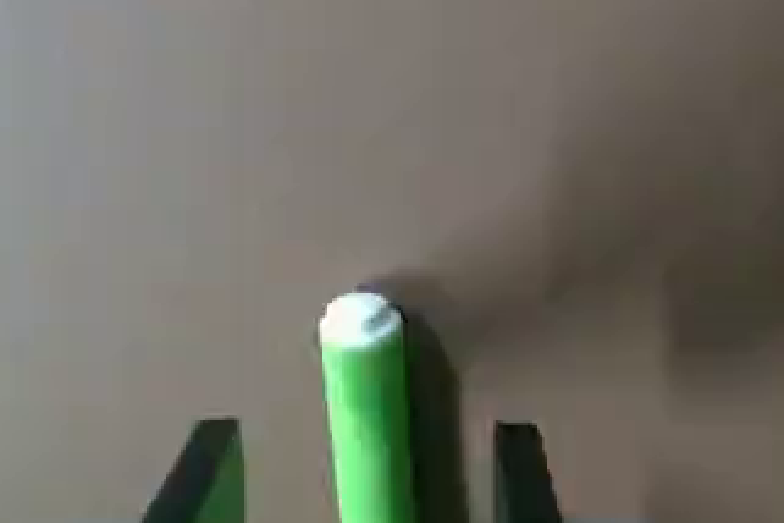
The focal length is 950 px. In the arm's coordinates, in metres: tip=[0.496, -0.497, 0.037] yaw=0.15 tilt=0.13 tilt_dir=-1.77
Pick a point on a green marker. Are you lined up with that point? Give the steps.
Green marker: at (367, 470)
Spot straight below the gripper: (380, 410)
Gap right in the picture ~ -0.002 m
Gap up in the picture ~ -0.013 m
Picture right, in the arm's axes = (cos(yaw), sin(yaw)) = (cos(0.15), sin(0.15)) = (0.989, 0.149)
Picture up, in the arm's axes = (-sin(yaw), cos(yaw)) = (-0.149, 0.989)
Move = gap right * picture right + gap up * picture up = -0.002 * (0.989, 0.149) + (-0.013) * (-0.149, 0.989) = (0.000, -0.013) m
Target = tip + move = (0.496, -0.497) + (0.000, -0.013) = (0.496, -0.510) m
Length of the move = sqrt(0.000**2 + (-0.013)**2) = 0.013 m
Lined up (within 0.02 m)? 0.013 < 0.02, so yes
